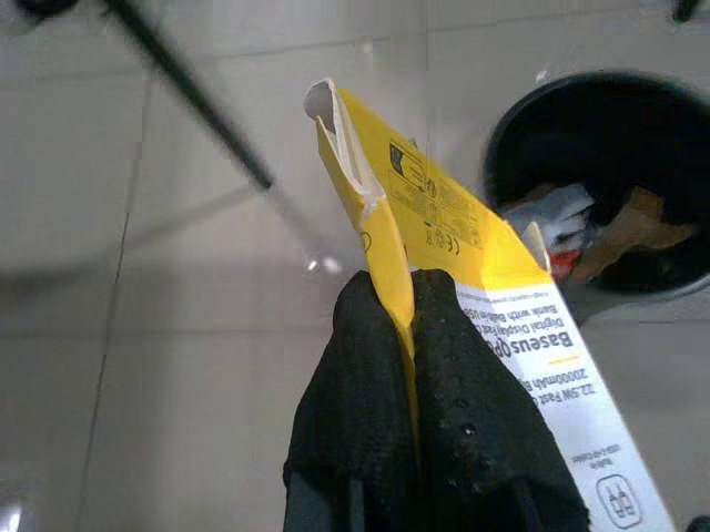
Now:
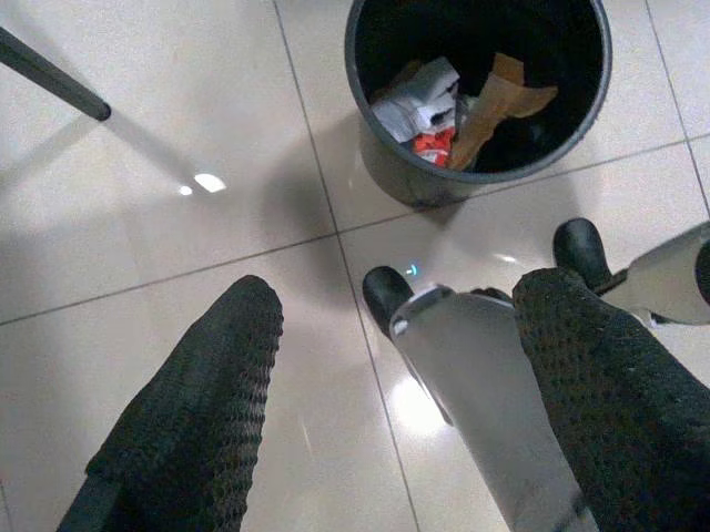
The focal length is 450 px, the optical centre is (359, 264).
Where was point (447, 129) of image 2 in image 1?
[570, 250]
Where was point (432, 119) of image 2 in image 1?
[556, 238]
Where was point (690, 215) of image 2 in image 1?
out of view
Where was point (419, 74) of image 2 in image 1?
[550, 196]
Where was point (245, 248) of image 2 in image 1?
hidden
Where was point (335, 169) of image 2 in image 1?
hidden
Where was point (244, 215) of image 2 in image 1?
hidden
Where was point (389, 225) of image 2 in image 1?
hidden
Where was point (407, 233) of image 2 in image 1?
hidden
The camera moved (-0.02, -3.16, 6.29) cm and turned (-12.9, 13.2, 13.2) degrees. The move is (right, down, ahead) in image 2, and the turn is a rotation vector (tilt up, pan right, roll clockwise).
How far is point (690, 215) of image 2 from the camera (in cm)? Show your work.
In image 1: out of view, so can't triangulate
Estimated depth ≈ 67.9 cm
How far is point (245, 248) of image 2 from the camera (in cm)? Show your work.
In image 1: hidden, so can't triangulate
Estimated depth ≈ 64.5 cm
